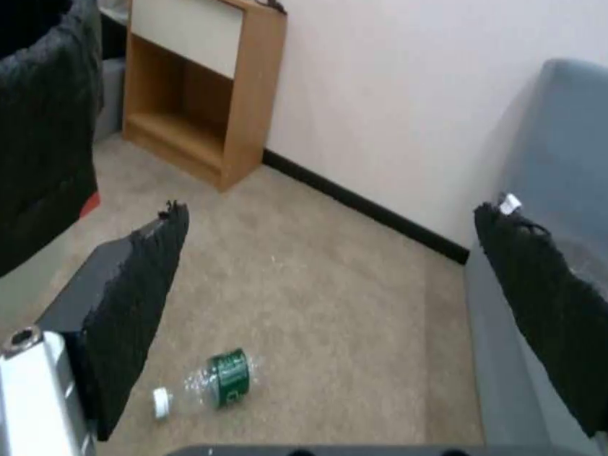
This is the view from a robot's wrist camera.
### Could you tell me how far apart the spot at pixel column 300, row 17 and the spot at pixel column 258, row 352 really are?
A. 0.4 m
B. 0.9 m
B

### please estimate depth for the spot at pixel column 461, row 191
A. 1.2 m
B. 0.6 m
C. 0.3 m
A

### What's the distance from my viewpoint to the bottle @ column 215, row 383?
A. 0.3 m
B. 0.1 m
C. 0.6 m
C

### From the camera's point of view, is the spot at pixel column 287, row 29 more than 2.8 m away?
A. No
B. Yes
A

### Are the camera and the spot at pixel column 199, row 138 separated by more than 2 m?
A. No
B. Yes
A

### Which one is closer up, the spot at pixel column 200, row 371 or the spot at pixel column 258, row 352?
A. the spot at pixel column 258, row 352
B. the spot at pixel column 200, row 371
B

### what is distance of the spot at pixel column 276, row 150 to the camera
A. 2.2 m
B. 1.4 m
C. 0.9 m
B

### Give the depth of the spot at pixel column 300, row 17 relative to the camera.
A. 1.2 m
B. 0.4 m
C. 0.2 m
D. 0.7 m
A

